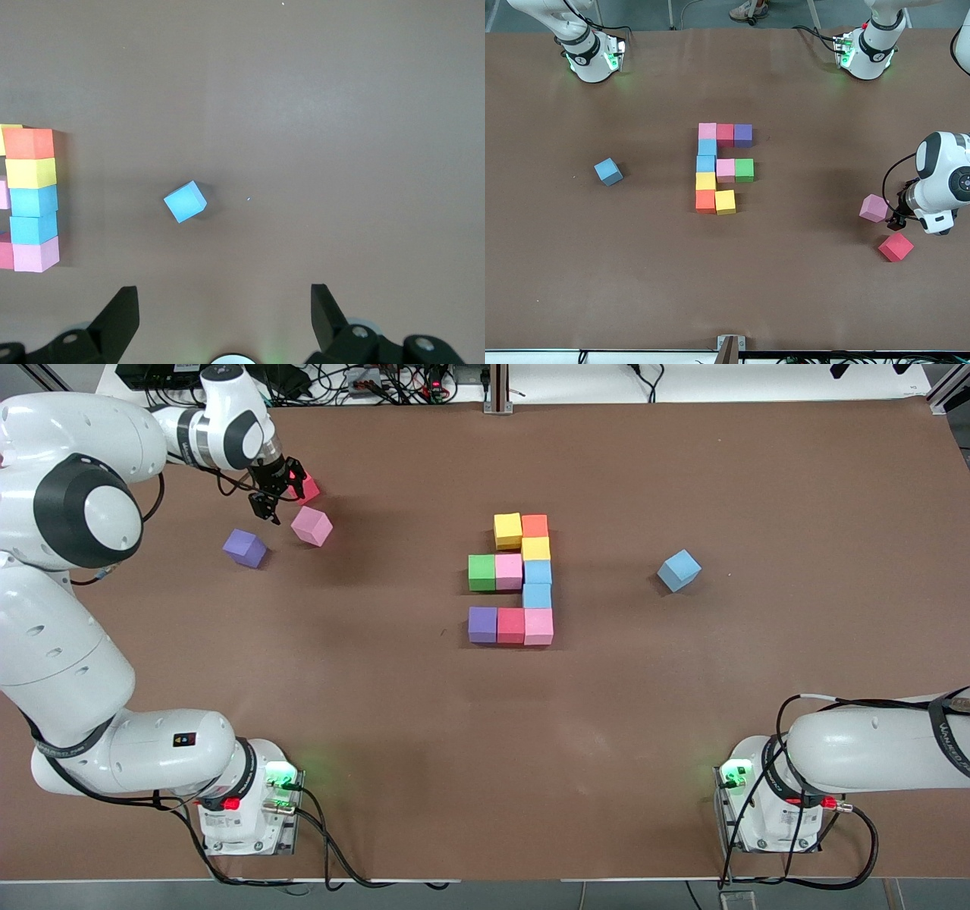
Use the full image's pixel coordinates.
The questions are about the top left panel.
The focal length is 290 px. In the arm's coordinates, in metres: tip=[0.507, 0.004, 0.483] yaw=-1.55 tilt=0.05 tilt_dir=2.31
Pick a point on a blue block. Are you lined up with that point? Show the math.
Blue block: pixel (185, 203)
Spot straight below the gripper: (245, 177)
Gap right in the picture ≈ -0.121 m
Gap up in the picture ≈ -0.043 m
Picture right, in the arm's axes = (cos(yaw), sin(yaw)) = (cos(-1.55), sin(-1.55)) = (0.021, -1.000)
Picture up, in the arm's axes = (-sin(yaw), cos(yaw)) = (1.000, 0.021)
Move = gap right · picture right + gap up · picture up = -0.121 · (0.021, -1.000) + (-0.043) · (1.000, 0.021) = (-0.046, 0.120) m
Target = tip + move = (0.507, 0.004) + (-0.046, 0.120) = (0.461, 0.124) m
Length of the move = √((-0.046)² + 0.120²) = 0.129 m
Lined up (within 0.02 m)? 0.129 ≥ 0.02, so no
